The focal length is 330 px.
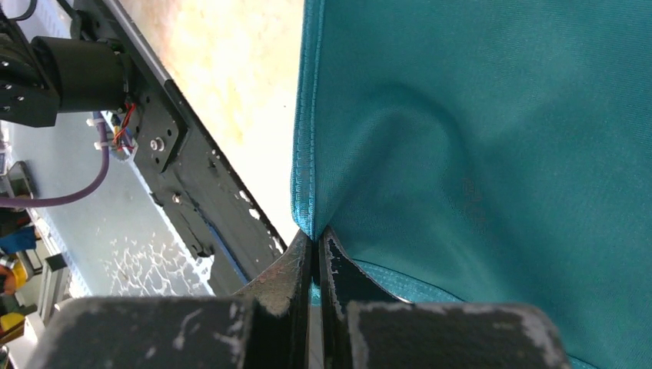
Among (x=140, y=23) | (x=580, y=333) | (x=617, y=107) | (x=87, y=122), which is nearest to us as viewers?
(x=617, y=107)

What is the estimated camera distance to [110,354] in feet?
0.097

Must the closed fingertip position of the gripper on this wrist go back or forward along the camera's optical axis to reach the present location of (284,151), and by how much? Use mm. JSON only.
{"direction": "forward", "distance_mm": 87}

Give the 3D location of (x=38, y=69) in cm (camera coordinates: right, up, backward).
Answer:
(-21.8, 8.9, -24.9)

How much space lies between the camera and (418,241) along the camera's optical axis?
0.169m

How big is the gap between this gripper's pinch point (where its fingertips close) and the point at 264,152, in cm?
11.7

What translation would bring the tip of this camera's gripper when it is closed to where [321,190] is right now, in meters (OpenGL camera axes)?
(0.002, 0.019, 0.011)

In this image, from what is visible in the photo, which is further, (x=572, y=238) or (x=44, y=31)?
(x=44, y=31)

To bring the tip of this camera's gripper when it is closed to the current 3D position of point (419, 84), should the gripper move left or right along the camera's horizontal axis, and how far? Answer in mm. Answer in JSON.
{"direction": "right", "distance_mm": 47}

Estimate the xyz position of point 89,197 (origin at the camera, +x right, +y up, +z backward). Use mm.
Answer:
(-331, -14, -460)

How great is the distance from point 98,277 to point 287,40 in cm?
51.8

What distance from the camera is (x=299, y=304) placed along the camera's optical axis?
6.8cm

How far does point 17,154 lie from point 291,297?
794 millimetres

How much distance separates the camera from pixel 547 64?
0.132 m

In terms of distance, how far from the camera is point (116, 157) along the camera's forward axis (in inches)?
14.99

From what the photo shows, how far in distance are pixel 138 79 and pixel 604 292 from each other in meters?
0.365

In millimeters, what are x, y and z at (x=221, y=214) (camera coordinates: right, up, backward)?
(-93, -25, -295)

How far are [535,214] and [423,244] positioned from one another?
52 millimetres

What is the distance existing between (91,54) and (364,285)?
323mm

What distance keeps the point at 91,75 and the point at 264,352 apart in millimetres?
329

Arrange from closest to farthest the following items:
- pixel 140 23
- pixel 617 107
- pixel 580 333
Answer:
pixel 617 107, pixel 580 333, pixel 140 23

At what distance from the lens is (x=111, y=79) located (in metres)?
0.293

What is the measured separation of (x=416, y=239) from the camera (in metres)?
0.169

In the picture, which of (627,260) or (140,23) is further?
(140,23)

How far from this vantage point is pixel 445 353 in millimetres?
30

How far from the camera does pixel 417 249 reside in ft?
0.559
